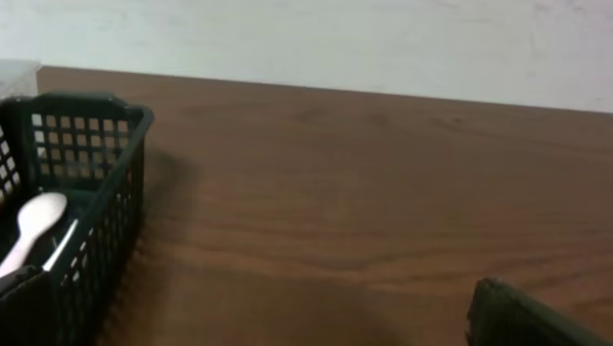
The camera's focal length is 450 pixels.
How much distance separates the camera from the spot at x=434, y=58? ~57.9 centimetres
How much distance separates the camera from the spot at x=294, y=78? ~59.7 centimetres
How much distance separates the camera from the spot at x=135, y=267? ~31.7 centimetres
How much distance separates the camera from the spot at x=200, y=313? ~29.2 centimetres
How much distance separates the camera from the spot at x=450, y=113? ~58.4 centimetres
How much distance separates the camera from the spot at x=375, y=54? ~57.6 centimetres
